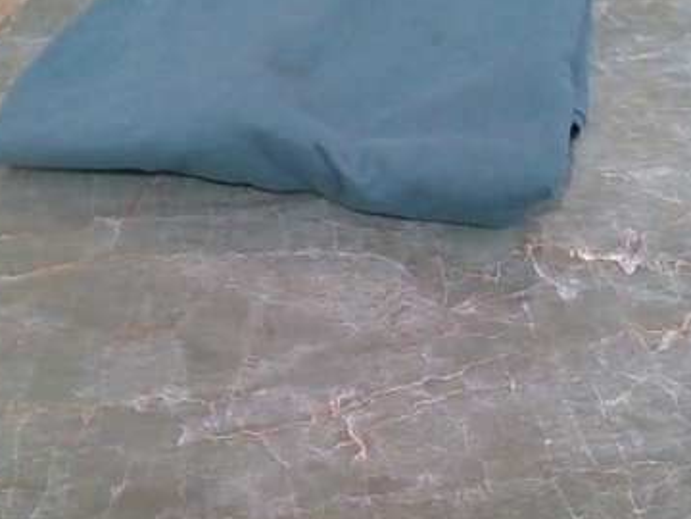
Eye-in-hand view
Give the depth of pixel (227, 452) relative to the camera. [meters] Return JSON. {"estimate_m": 0.197}
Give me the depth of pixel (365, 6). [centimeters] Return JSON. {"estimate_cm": 32.4}
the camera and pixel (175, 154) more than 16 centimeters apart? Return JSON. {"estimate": true}
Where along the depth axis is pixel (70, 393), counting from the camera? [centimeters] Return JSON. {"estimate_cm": 21.2}
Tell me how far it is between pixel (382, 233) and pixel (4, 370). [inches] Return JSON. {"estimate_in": 5.0}
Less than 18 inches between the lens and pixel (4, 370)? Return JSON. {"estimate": true}
